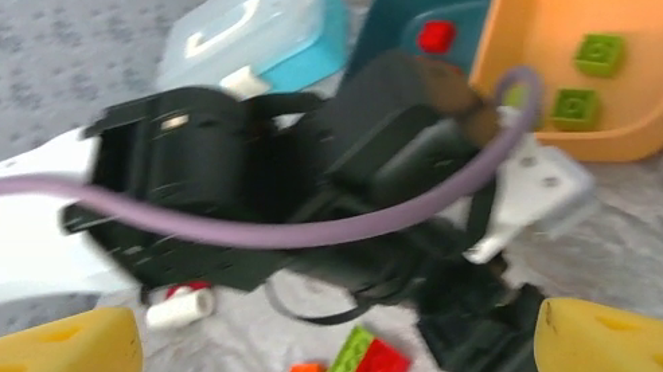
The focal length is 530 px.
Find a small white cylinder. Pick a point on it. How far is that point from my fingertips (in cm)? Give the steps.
Where the fingertips would meet: at (337, 326), depth ≈ 9.3 cm
Small white cylinder: at (182, 306), depth ≈ 61.0 cm
Ahead = object depth - fingertip depth = 61.0 - 9.3 = 51.7 cm
Right of the fingertips ≈ -17.5 cm
Down from the fingertips ≈ 17.3 cm
Distance = sqrt(ahead^2 + right^2 + down^2) = sqrt(51.7^2 + (-17.5)^2 + 17.3^2) = 57.3 cm
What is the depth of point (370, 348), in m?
0.45
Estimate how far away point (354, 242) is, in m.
0.25
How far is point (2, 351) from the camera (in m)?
0.07
